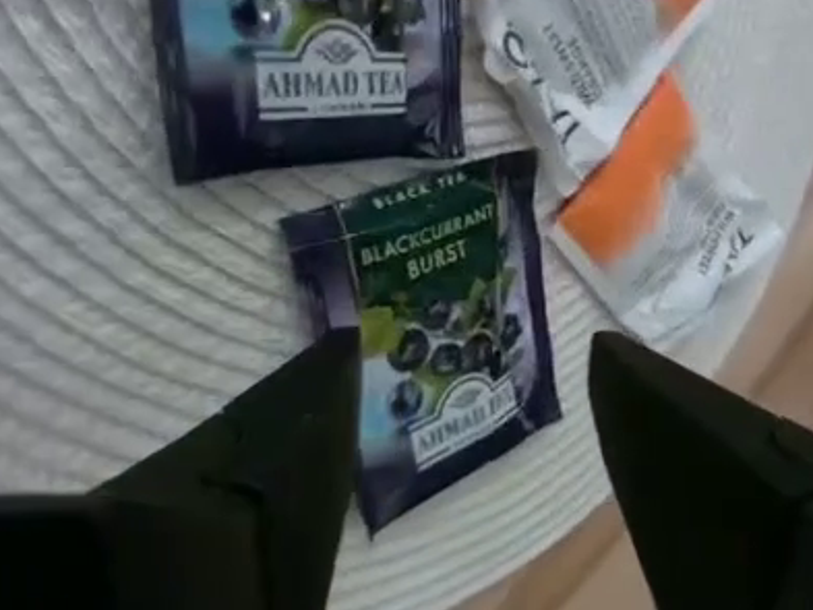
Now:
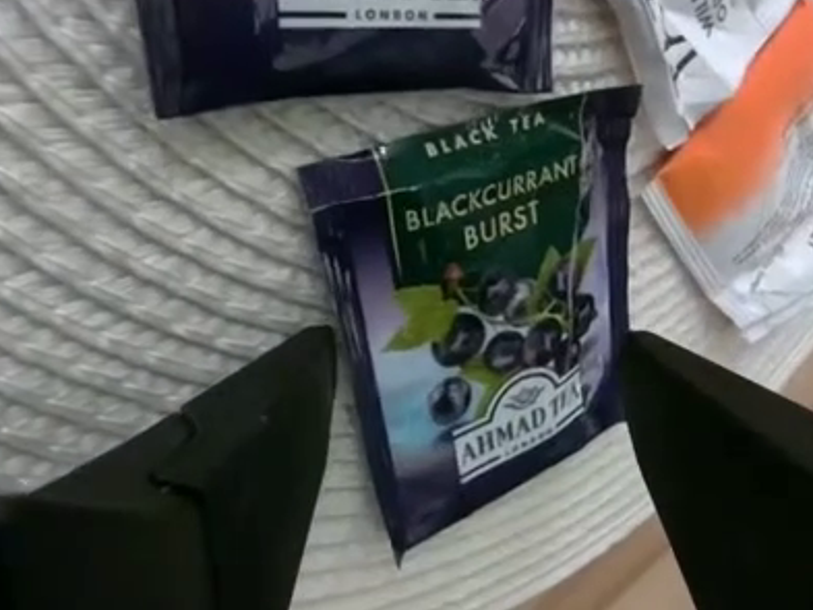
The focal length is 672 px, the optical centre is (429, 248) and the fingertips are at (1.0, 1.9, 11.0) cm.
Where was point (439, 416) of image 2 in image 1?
[397, 413]
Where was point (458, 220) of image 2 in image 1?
[402, 255]
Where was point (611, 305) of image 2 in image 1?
[533, 322]
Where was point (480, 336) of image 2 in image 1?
[426, 347]
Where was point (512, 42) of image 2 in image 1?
[431, 122]
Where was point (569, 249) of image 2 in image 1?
[494, 277]
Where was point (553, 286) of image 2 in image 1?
[481, 307]
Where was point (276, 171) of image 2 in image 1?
[259, 223]
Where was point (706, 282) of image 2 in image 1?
[612, 304]
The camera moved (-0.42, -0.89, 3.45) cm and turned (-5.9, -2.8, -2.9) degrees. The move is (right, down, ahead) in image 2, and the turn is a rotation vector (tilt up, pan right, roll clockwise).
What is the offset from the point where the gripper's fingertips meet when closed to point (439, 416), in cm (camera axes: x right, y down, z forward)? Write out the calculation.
In image 1: (397, 413)
Lens distortion: small
Corrected for the turn = (397, 413) rotated by (5.9, 2.8, 2.9) degrees = (424, 340)
Shift in y = 340 − 416 = -76 px
Pixels from centre = 340 − 248 = 92 px
Depth = (focal length × move down − pixels from centre × move ahead) ÷ shift = (672 × (-0.89) − 92 × 3.45) ÷ (-76) = (-598.08 − 317.4) ÷ (-76) = -915.48 ÷ (-76) = 12.0 cm
Right of the camera = (x − centre x) × depth ÷ focal length = (439 − 429) × 12.0 ÷ 672 = 0.2 cm
Down from the camera = (y − centre y) × depth ÷ focal length = (416 − 248) × 12.0 ÷ 672 = 3.0 cm
From the fingertips = (right, down, depth) − fingertips = (0.2, 3.0, 12.0) − (1.0, 1.9, 11.0) = (-0.8, 1.1, 1.0) cm
Between the fingers? maybe
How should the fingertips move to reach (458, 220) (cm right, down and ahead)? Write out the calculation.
In image 1: (402, 255)
Lens distortion: small
Corrected for the turn = (402, 255) rotated by (5.9, 2.8, 2.9) degrees = (436, 185)
Shift in y = 185 − 220 = -35 px
Pixels from centre = 185 − 248 = -63 px
Depth = (focal length × move down − pixels from centre × move ahead) ÷ shift = (672 × (-0.89) − (-63) × 3.45) ÷ (-35) = (-598.08 − (-217.35)) ÷ (-35) = -380.73 ÷ (-35) = 10.9 cm
Right of the camera = (x − centre x) × depth ÷ focal length = (458 − 429) × 10.9 ÷ 672 = 0.5 cm
Down from the camera = (y − centre y) × depth ÷ focal length = (220 − 248) × 10.9 ÷ 672 = -0.5 cm
From the fingertips = (right, down, depth) − fingertips = (0.5, -0.5, 10.9) − (1.0, 1.9, 11.0) = (-0.5, -2.4, -0.1) cm
Between the fingers? no
